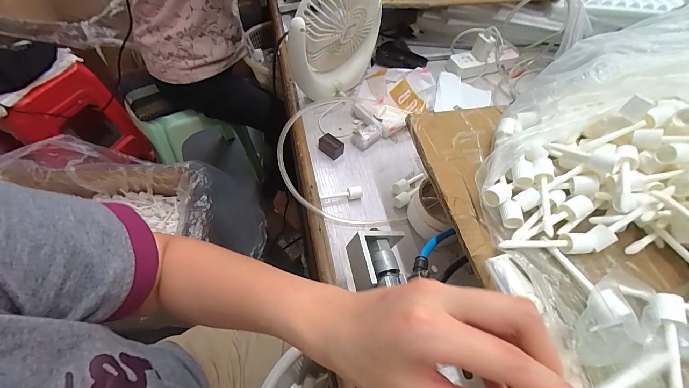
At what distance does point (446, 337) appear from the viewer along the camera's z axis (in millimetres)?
145

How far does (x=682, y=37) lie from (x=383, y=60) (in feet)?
1.61

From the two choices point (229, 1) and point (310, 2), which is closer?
point (310, 2)

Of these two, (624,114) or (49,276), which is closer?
(49,276)

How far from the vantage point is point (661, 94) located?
0.29m

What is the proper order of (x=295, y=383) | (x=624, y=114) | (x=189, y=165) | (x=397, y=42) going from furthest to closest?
(x=189, y=165), (x=397, y=42), (x=295, y=383), (x=624, y=114)

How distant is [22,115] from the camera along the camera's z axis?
2.991 ft

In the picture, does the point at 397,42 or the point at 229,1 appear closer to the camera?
the point at 397,42

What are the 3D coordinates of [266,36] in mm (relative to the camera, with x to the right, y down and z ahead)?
(-266, -534, 1078)

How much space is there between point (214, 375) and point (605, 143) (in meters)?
0.55

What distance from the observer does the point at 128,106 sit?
0.97 meters

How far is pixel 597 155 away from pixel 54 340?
1.424 feet

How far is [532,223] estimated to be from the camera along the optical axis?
29.9 cm

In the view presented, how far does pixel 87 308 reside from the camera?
0.725ft

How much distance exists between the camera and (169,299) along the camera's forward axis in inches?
10.30

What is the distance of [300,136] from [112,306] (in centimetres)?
36.9

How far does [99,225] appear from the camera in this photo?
0.24 metres

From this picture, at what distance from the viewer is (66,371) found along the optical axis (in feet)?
0.63

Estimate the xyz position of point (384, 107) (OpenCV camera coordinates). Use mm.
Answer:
(69, -150, 547)

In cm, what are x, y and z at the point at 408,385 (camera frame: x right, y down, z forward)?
(3.2, 9.5, 15.7)

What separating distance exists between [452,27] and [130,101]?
961 mm

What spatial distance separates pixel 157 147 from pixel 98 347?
973mm

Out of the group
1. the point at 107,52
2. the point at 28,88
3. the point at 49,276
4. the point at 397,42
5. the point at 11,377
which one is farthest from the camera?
the point at 107,52
